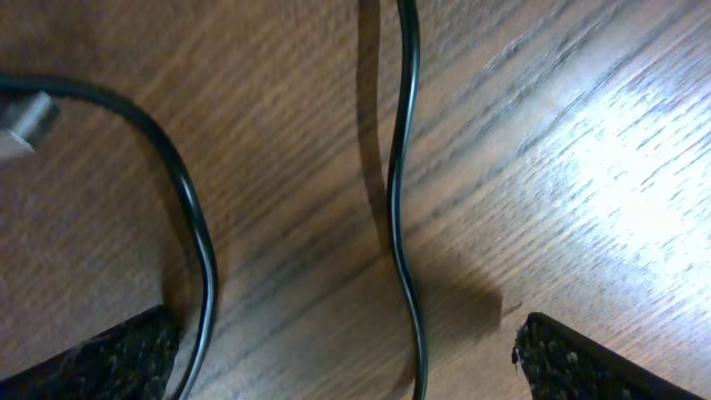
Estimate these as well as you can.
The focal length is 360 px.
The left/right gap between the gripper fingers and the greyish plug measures 7 cm to the left.
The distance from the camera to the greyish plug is 8 cm.
